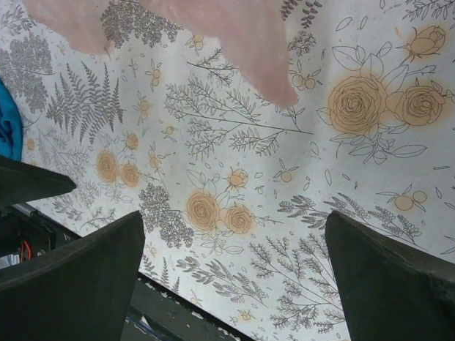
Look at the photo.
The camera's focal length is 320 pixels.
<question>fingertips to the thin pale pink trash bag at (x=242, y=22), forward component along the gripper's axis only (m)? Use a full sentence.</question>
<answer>In the pointing direction, the distance still to close between the jaws and the thin pale pink trash bag at (x=242, y=22) is 0.186 m.</answer>
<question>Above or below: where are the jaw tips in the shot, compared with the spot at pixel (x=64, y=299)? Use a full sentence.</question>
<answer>The jaw tips appear above the spot at pixel (x=64, y=299) in the shot.</answer>
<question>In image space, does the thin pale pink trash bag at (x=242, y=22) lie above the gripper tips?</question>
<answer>Yes.</answer>
